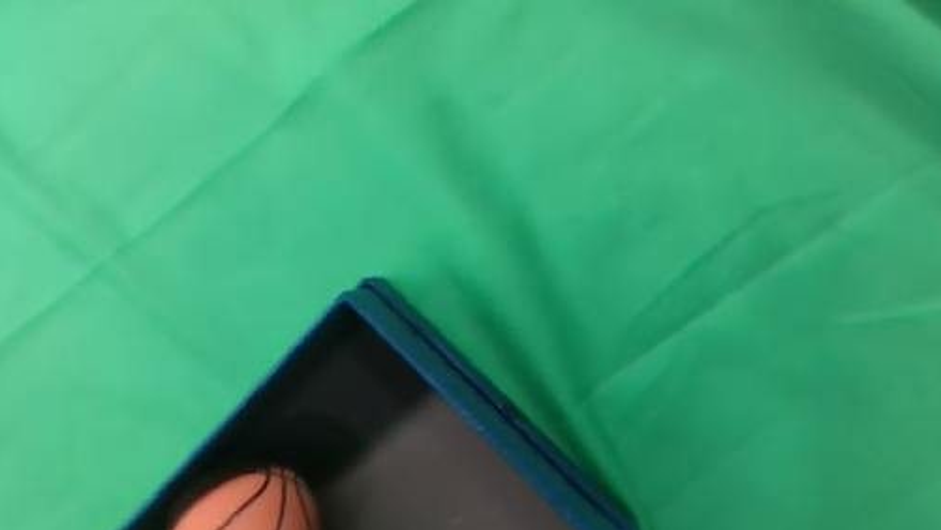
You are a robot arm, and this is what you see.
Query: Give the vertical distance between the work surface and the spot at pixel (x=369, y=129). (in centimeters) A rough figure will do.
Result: Measured up from the work surface, the spot at pixel (x=369, y=129) is at 0 cm.
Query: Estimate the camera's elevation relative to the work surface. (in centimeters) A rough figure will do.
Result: The camera is 37 cm above the work surface.
